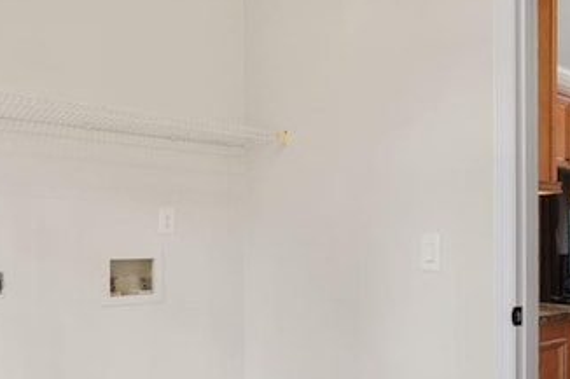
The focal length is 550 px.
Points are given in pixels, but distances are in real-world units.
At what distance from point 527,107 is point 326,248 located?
1.06 meters

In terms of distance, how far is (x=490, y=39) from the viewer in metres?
1.74

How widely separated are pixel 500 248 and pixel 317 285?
3.29 feet

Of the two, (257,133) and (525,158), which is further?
(257,133)

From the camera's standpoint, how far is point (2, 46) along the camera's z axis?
8.10ft

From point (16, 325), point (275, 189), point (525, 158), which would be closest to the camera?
point (525, 158)

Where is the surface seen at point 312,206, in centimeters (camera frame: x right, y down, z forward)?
(13, 9, 254)

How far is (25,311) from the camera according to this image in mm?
2387

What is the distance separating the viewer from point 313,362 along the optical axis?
2.45m

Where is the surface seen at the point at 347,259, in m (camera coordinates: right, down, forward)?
(0.26, 0.30, 2.30)

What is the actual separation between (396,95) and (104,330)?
169 cm

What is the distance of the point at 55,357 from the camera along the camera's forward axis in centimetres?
244

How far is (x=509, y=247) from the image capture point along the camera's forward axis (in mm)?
1620

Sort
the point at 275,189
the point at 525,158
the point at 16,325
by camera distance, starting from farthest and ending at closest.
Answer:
the point at 275,189 → the point at 16,325 → the point at 525,158

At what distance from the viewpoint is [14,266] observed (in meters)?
2.38

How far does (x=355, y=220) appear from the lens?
89.5 inches

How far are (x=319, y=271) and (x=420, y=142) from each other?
2.60ft

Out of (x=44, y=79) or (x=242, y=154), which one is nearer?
(x=44, y=79)

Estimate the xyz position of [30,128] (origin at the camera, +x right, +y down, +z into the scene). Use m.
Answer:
(-1.09, -0.25, 2.48)

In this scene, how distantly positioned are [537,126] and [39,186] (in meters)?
2.01

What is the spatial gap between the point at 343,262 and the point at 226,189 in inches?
37.4

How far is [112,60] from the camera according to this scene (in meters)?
2.73

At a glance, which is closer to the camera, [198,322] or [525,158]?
[525,158]
